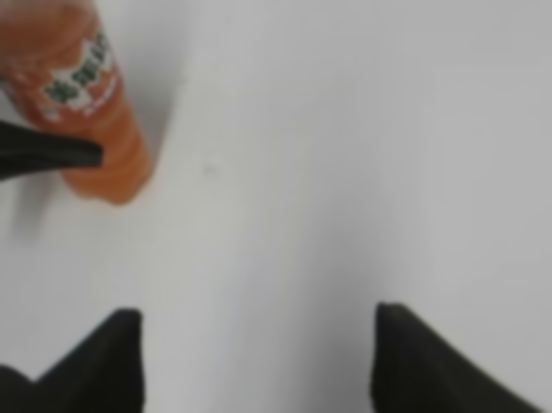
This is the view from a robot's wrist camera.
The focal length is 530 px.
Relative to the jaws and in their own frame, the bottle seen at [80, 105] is 9.7 cm left, 1.7 cm up and 20.6 cm forward.
